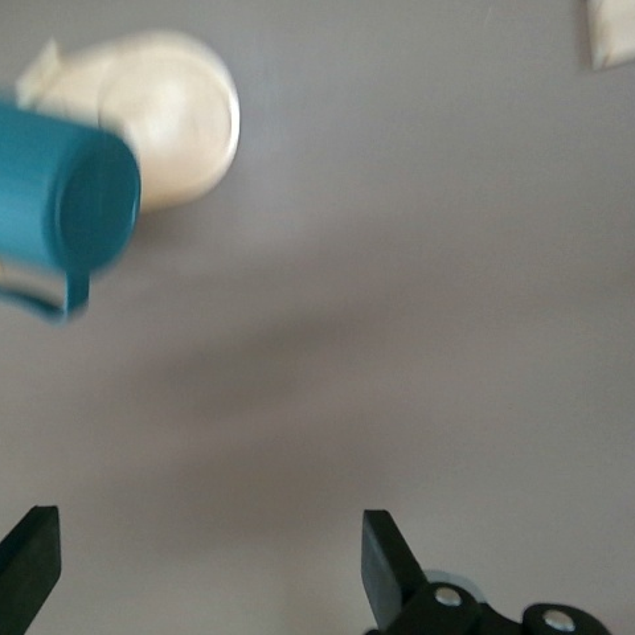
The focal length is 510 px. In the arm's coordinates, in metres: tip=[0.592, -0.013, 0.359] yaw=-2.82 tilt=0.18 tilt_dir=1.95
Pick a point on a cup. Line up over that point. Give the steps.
Cup: at (4, 199)
Where the gripper would land: (230, 291)
Gap right in the picture ≈ -0.098 m
Gap up in the picture ≈ 0.099 m
Picture right, in the arm's axes = (cos(yaw), sin(yaw)) = (cos(-2.82), sin(-2.82)) = (-0.949, -0.316)
Picture up, in the arm's axes = (-sin(yaw), cos(yaw)) = (0.316, -0.949)
Move = gap right × picture right + gap up × picture up = -0.098 × (-0.949, -0.316) + 0.099 × (0.316, -0.949) = (0.124, -0.063) m
Target = tip + move = (0.592, -0.013) + (0.124, -0.063) = (0.716, -0.076) m
Distance to move = √(0.124² + (-0.063)²) = 0.139 m
Already lined up (within 0.02 m)? 0.139 ≥ 0.02, so no
